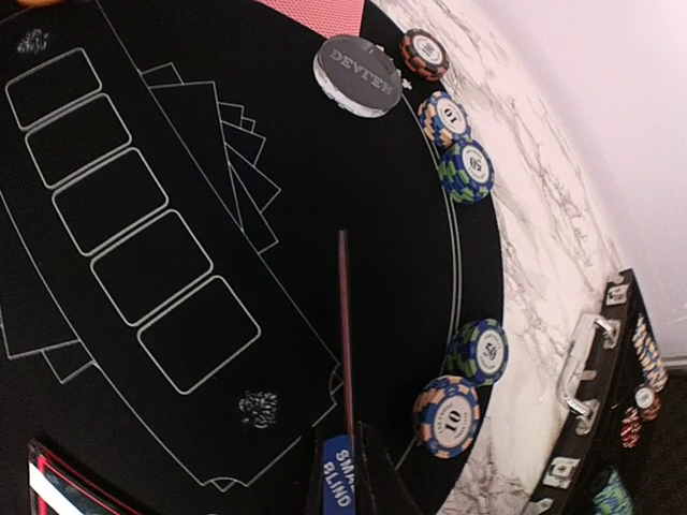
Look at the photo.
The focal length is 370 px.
Query: how far is it the point at 587,326 to the point at 81,270
Measure in cm.
Result: About 38.3 cm.
Query: Does the point at 435,328 or the point at 613,186 sit farther from the camera?
Result: The point at 613,186.
Query: Depth to the point at 466,309, please. Measure in cm.
Result: About 22.2 cm.
Query: Give me the range from the camera to the point at 106,359. Measure in cm.
Result: About 12.6 cm.
